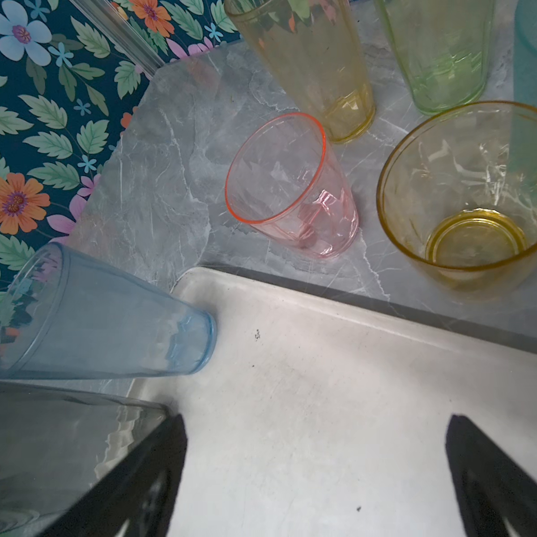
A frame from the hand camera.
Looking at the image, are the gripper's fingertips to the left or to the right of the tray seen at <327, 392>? Left.
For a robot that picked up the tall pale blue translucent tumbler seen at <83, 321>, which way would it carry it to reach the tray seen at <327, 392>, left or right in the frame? Right.
